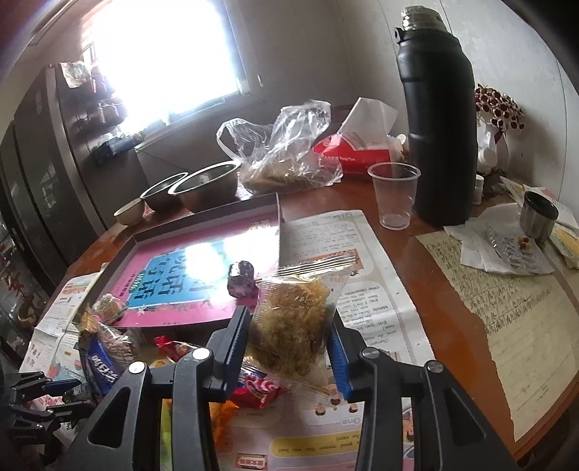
Does point (255, 143) appear closer to the camera than point (159, 389) in this picture?
=> No.
Who is nearer to the camera, point (433, 342) or point (427, 117)?
=> Point (433, 342) is nearer.
how far away is point (361, 293) from the camera in this shot
=> Roughly 19.7 cm from the viewpoint.
How far from the camera would you say point (463, 234) is?
=> Somewhere near 21.6 cm.
Please tell me the depth of point (447, 253) as seen from the camera.
=> Approximately 20.6 cm.
How far is point (159, 389) located from point (463, 234)?
=> Estimated: 32.1 cm.
